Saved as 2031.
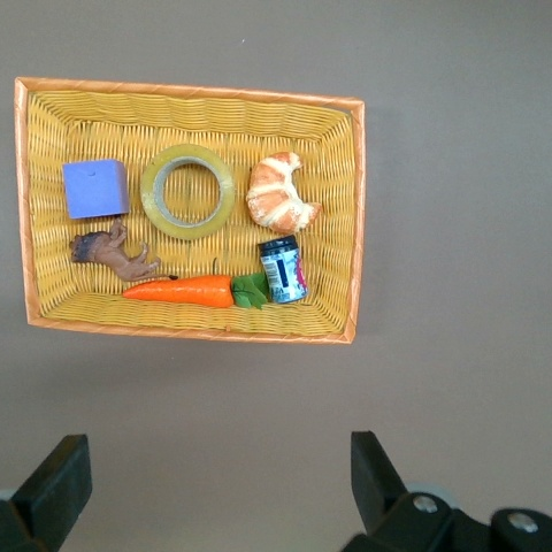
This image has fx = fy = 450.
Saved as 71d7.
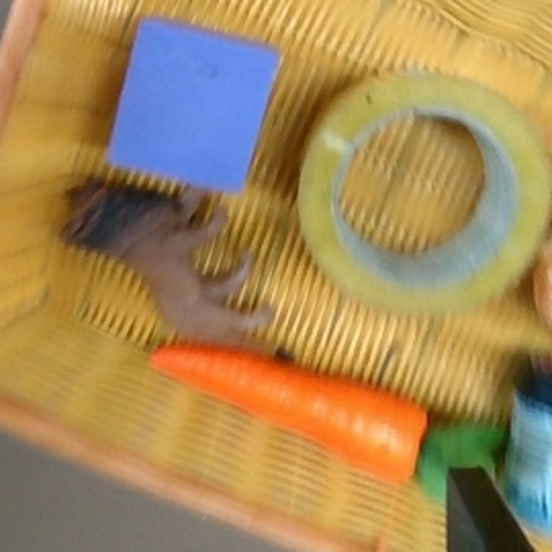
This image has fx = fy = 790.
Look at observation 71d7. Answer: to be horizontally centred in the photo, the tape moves left.
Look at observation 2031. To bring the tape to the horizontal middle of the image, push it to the right.
